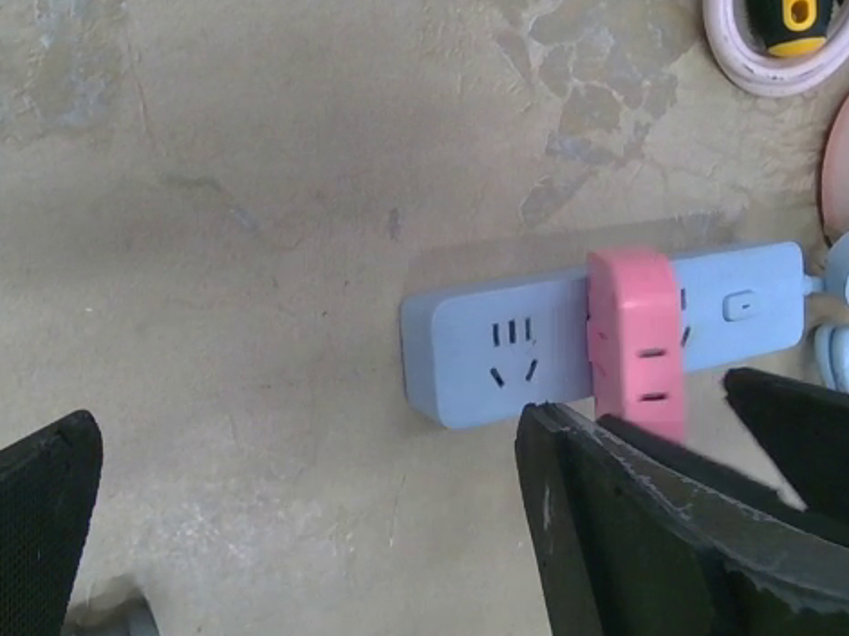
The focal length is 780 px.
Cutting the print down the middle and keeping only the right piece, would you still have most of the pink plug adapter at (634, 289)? Yes.
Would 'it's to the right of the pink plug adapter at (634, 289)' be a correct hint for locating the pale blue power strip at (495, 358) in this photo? No.
